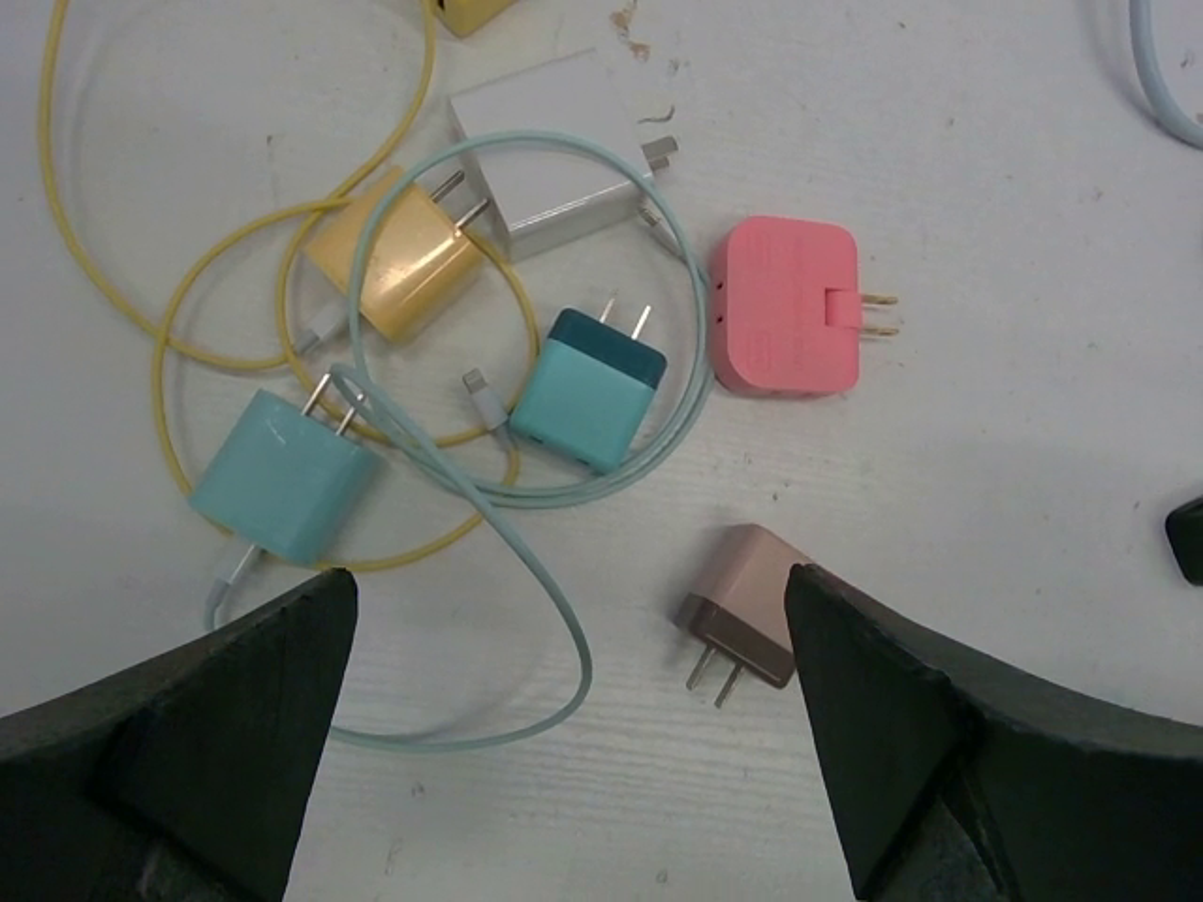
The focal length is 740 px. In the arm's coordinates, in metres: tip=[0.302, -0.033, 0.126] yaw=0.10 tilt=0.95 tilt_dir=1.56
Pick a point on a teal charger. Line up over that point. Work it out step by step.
Teal charger: at (589, 389)
Spot straight below the gripper: (538, 556)
Gap right in the image ≈ 0.015 m
Gap up in the image ≈ 0.056 m
Image right, in the arm's axes = (cos(yaw), sin(yaw)) = (cos(0.10), sin(0.10)) = (0.995, 0.100)
Image up, in the arm's axes = (-sin(yaw), cos(yaw)) = (-0.100, 0.995)
Move = gap right · image right + gap up · image up = 0.015 · (0.995, 0.100) + 0.056 · (-0.100, 0.995) = (0.009, 0.057) m
Goal = tip + move = (0.302, -0.033) + (0.009, 0.057) = (0.311, 0.024) m
Length of the move = √(0.009² + 0.057²) = 0.058 m
Already lined up (within 0.02 m)? 0.058 ≥ 0.02, so no
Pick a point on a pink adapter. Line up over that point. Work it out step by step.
Pink adapter: at (786, 305)
Spot straight below the gripper: (538, 556)
Gap right in the image ≈ 0.088 m
Gap up in the image ≈ 0.092 m
Image right, in the arm's axes = (cos(yaw), sin(yaw)) = (cos(0.10), sin(0.10)) = (0.995, 0.100)
Image up, in the arm's axes = (-sin(yaw), cos(yaw)) = (-0.100, 0.995)
Move = gap right · image right + gap up · image up = 0.088 · (0.995, 0.100) + 0.092 · (-0.100, 0.995) = (0.078, 0.100) m
Goal = tip + move = (0.302, -0.033) + (0.078, 0.100) = (0.380, 0.067) m
Length of the move = √(0.078² + 0.100²) = 0.127 m
Already lined up (within 0.02 m)? 0.127 ≥ 0.02, so no
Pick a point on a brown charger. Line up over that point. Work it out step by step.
Brown charger: at (747, 611)
Spot straight below the gripper: (538, 556)
Gap right in the image ≈ 0.069 m
Gap up in the image ≈ -0.017 m
Image right, in the arm's axes = (cos(yaw), sin(yaw)) = (cos(0.10), sin(0.10)) = (0.995, 0.100)
Image up, in the arm's axes = (-sin(yaw), cos(yaw)) = (-0.100, 0.995)
Move = gap right · image right + gap up · image up = 0.069 · (0.995, 0.100) + (-0.017) · (-0.100, 0.995) = (0.070, -0.010) m
Goal = tip + move = (0.302, -0.033) + (0.070, -0.010) = (0.372, -0.043) m
Length of the move = √(0.070² + (-0.010)²) = 0.071 m
Already lined up (within 0.02 m)? 0.071 ≥ 0.02, so no
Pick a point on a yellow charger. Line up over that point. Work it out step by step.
Yellow charger: at (399, 269)
Spot straight below the gripper: (538, 556)
Gap right in the image ≈ -0.047 m
Gap up in the image ≈ 0.092 m
Image right, in the arm's axes = (cos(yaw), sin(yaw)) = (cos(0.10), sin(0.10)) = (0.995, 0.100)
Image up, in the arm's axes = (-sin(yaw), cos(yaw)) = (-0.100, 0.995)
Move = gap right · image right + gap up · image up = -0.047 · (0.995, 0.100) + 0.092 · (-0.100, 0.995) = (-0.056, 0.087) m
Goal = tip + move = (0.302, -0.033) + (-0.056, 0.087) = (0.246, 0.054) m
Length of the move = √((-0.056)² + 0.087²) = 0.103 m
Already lined up (within 0.02 m)? 0.103 ≥ 0.02, so no
